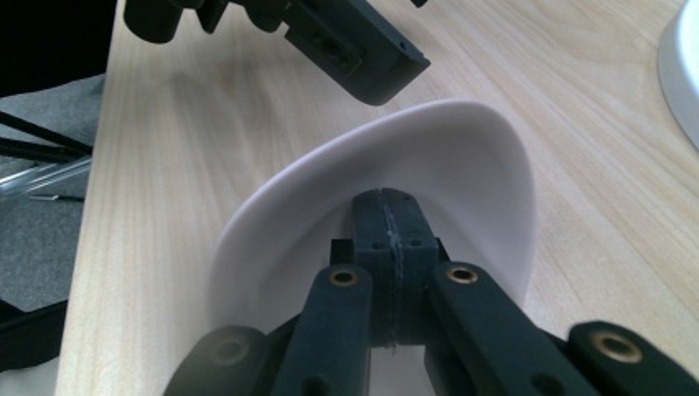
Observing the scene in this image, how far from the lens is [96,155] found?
6.88 inches

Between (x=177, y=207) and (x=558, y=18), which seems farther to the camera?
(x=558, y=18)

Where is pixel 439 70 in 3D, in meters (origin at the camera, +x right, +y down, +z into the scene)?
(0.044, -0.062, 0.173)

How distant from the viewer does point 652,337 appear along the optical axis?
9.9 centimetres

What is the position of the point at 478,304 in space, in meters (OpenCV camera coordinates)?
(0.022, 0.018, 0.061)

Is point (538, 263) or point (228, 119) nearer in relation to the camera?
point (538, 263)

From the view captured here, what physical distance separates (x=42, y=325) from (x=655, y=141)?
42.6 centimetres

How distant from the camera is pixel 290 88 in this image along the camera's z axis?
7.12 inches

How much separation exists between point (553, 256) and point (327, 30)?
99 millimetres

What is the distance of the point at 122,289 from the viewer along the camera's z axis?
132mm

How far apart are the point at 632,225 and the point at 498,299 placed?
8.7 centimetres

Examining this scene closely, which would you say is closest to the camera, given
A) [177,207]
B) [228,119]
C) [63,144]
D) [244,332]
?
[244,332]

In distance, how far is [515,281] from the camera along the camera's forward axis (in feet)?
0.337

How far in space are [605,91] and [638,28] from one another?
0.050 m

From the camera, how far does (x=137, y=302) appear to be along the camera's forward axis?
128mm

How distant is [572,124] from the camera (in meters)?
0.143

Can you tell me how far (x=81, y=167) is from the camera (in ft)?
3.605
